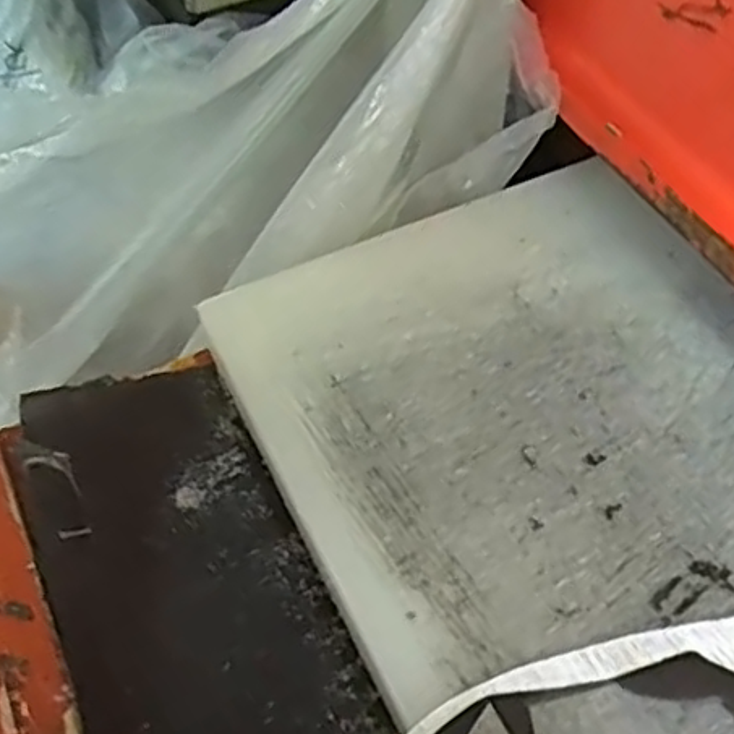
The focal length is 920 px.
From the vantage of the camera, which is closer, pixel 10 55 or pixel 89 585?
pixel 89 585

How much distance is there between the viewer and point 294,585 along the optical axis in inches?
19.10

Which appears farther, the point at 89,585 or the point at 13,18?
the point at 13,18

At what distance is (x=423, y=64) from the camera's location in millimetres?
550

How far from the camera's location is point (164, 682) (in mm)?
444

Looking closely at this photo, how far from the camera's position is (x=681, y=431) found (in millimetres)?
500

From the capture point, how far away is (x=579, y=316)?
548 mm

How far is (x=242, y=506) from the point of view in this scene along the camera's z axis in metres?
0.51

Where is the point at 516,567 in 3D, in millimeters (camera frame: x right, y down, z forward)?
(74, 100, 455)

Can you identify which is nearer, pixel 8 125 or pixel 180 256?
pixel 8 125

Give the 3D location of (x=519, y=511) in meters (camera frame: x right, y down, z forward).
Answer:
(0.078, 0.074, 0.473)

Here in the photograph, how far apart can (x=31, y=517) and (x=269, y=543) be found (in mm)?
124

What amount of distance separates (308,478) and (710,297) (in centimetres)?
26.8

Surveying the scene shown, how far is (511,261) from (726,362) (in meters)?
0.14

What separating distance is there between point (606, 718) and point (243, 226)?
50.7 cm

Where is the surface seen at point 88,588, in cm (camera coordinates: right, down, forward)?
(-14.2, 11.3, 46.6)

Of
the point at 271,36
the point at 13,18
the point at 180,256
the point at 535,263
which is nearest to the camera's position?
the point at 271,36

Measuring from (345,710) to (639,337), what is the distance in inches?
10.46

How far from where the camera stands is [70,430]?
495mm

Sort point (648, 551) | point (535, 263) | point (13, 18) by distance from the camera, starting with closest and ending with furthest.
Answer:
point (648, 551) → point (535, 263) → point (13, 18)

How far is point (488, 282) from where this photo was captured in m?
0.56

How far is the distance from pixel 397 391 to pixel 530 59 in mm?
231

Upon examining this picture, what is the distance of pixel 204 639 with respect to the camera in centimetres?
46.2
